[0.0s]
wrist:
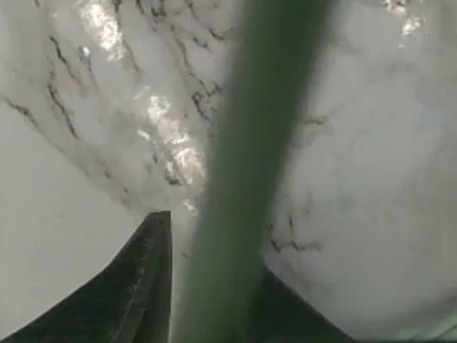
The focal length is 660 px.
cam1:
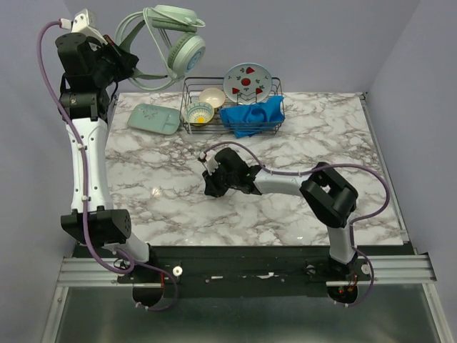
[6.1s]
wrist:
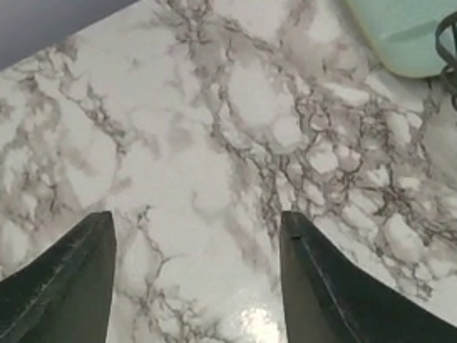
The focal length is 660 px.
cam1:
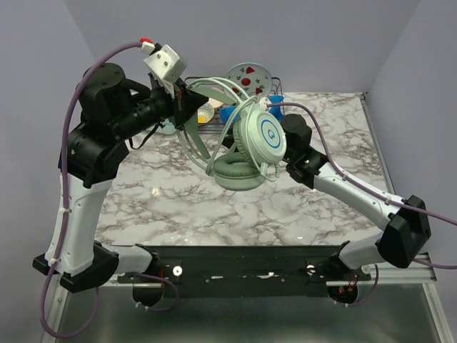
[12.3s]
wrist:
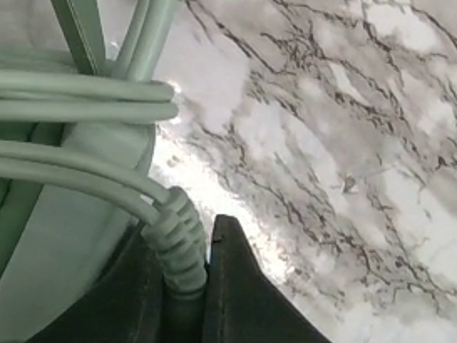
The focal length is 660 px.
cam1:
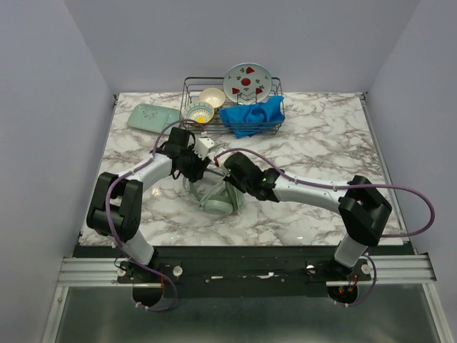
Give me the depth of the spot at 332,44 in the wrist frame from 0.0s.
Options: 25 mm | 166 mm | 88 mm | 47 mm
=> 166 mm
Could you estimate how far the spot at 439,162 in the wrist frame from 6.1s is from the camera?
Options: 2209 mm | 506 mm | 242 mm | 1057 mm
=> 506 mm
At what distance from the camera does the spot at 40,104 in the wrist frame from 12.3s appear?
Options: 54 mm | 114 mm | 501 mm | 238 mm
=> 114 mm
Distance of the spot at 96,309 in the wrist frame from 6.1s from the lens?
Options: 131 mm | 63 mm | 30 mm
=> 131 mm
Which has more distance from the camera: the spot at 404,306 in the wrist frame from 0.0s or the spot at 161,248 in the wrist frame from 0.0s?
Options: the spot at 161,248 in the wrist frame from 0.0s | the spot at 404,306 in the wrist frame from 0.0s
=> the spot at 404,306 in the wrist frame from 0.0s
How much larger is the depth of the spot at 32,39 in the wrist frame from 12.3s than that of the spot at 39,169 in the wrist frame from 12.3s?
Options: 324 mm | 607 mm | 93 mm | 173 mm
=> 93 mm
